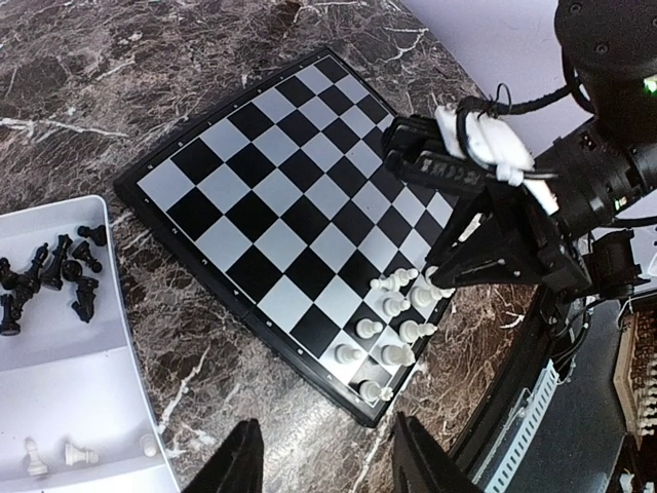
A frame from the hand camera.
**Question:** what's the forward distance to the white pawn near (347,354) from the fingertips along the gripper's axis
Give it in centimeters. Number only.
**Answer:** 14.1

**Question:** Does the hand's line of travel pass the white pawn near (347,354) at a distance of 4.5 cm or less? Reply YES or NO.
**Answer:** NO

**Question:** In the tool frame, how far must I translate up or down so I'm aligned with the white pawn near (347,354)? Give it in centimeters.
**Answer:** down: 9.2

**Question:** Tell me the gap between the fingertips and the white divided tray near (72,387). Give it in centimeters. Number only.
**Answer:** 20.5

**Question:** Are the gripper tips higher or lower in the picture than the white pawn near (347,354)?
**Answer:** lower

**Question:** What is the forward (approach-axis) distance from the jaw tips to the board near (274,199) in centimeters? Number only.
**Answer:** 20.9

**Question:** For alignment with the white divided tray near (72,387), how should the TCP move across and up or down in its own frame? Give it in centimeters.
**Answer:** left: 17.6; down: 7.9

